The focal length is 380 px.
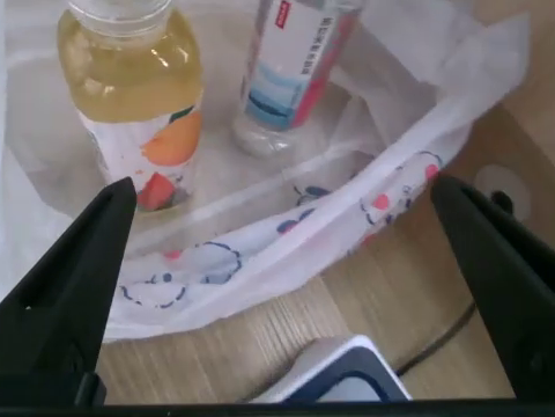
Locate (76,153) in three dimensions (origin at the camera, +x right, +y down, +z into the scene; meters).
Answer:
(-0.155, -0.042, 0.277)

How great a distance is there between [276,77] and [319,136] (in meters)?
0.11

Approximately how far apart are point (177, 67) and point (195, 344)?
17.7cm

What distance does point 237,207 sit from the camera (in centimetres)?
29.8

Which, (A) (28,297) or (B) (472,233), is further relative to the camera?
(B) (472,233)

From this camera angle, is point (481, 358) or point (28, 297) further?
point (481, 358)

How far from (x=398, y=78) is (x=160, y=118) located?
23.1 centimetres

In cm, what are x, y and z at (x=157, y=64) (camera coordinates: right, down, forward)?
(-5.3, -6.4, 16.2)

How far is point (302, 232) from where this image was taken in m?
0.22

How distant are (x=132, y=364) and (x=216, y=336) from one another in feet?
0.19

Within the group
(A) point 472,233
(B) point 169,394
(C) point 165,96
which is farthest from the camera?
(B) point 169,394

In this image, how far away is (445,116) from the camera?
0.26m

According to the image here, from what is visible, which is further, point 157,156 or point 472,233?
point 157,156

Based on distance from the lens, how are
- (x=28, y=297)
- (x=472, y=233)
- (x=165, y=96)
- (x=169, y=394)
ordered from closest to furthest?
(x=28, y=297) → (x=472, y=233) → (x=165, y=96) → (x=169, y=394)

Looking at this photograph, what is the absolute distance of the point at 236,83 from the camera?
12.98 inches

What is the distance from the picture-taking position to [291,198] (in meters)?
0.31

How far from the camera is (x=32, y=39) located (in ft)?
0.88

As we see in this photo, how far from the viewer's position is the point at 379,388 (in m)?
0.21

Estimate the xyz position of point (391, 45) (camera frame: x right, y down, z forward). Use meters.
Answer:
(0.091, -0.130, 0.305)

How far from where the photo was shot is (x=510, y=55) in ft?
0.92

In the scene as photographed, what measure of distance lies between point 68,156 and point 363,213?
22.0 centimetres

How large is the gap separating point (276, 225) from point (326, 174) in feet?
0.33

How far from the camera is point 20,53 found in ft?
0.86
